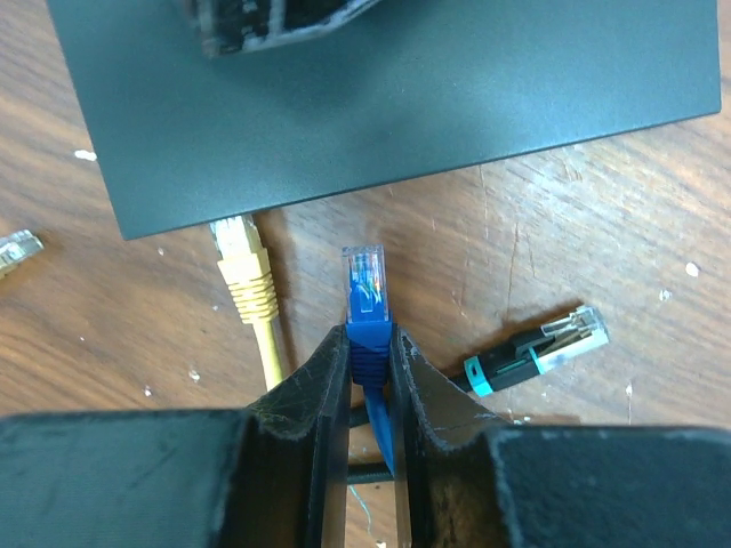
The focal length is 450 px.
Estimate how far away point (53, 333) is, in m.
0.171
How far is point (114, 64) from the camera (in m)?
0.119
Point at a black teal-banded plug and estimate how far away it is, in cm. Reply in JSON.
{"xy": [538, 348], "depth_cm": 13.5}
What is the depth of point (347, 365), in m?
0.117
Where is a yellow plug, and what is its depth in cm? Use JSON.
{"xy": [241, 257], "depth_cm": 13.6}
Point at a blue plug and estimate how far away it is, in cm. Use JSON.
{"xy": [363, 280], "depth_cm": 12.7}
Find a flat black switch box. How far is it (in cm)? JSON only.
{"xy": [399, 113], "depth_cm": 11.2}
